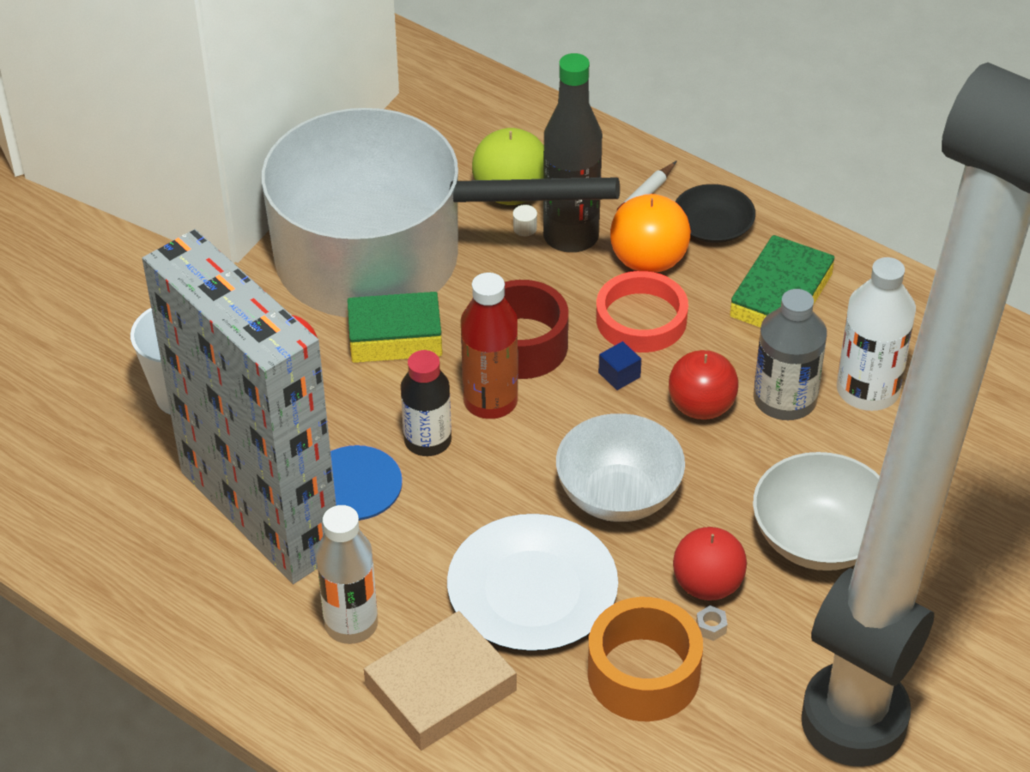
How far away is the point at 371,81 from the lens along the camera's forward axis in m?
2.378

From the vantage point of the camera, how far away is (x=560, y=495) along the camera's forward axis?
2044 millimetres

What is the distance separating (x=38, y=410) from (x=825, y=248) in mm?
831

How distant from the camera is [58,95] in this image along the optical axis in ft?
7.282

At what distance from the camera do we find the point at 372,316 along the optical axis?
215.7 cm

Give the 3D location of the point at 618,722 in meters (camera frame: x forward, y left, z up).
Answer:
(1.869, -0.090, -0.293)

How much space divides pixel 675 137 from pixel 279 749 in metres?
1.841

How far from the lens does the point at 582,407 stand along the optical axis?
2.121 metres

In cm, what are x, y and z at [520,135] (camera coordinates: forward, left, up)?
(228.3, -0.6, 26.7)

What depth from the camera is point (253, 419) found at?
1.838 m

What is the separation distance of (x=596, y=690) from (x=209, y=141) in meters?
0.685

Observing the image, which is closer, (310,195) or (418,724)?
(418,724)

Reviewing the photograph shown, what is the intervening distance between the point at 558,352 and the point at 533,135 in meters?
0.279

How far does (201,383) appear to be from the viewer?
1.896 metres

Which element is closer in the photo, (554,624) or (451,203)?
(554,624)

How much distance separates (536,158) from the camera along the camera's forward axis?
7.463ft

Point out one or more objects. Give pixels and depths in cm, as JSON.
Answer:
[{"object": "bottle", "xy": [572, 159], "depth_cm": 217.3}, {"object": "sponge", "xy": [394, 326], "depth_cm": 214.7}]

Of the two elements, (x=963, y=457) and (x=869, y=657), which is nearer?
(x=869, y=657)
